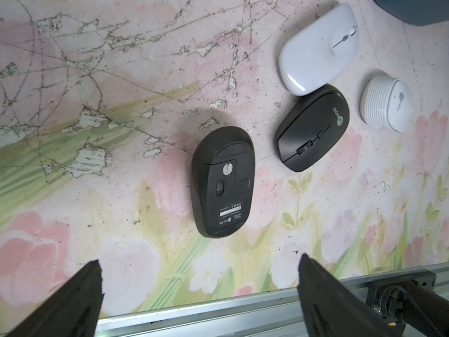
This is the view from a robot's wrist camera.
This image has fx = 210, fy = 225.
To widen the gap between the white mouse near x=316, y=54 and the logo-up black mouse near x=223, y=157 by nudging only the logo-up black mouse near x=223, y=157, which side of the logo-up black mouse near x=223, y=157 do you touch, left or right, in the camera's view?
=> right
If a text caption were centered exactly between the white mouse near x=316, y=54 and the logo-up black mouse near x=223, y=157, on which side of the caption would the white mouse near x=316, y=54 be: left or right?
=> right
